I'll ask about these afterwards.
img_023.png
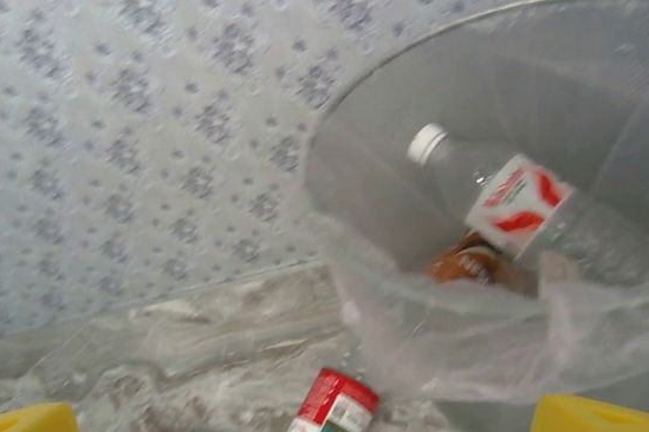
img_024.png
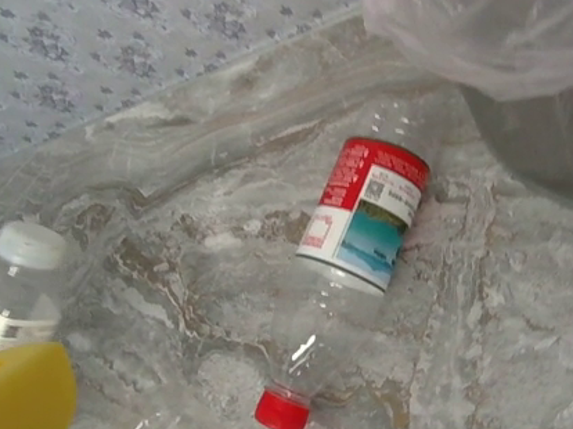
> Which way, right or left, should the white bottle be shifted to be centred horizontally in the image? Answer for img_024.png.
right
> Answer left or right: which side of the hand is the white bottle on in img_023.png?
right
